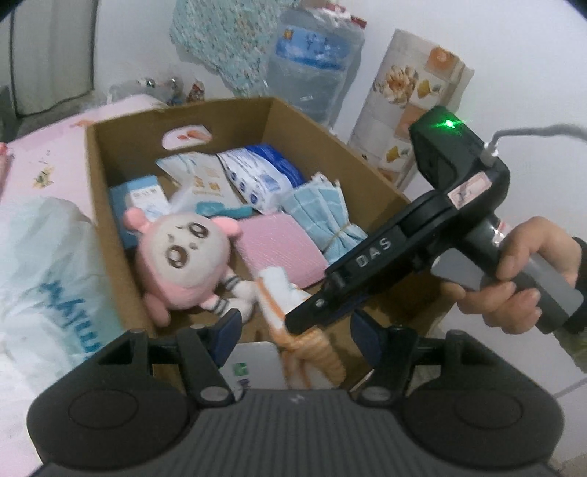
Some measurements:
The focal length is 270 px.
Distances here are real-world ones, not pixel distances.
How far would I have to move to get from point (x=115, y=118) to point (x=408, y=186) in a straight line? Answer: 83.0 centimeters
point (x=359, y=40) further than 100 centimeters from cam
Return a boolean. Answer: false
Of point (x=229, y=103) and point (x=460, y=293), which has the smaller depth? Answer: point (x=460, y=293)
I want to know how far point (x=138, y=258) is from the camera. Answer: 22.3 centimeters
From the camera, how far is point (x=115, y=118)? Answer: 25.3 centimeters
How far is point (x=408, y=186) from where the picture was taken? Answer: 83.5 centimeters
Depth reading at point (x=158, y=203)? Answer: 31.0 centimeters
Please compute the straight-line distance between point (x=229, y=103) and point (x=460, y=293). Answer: 37.6 centimeters
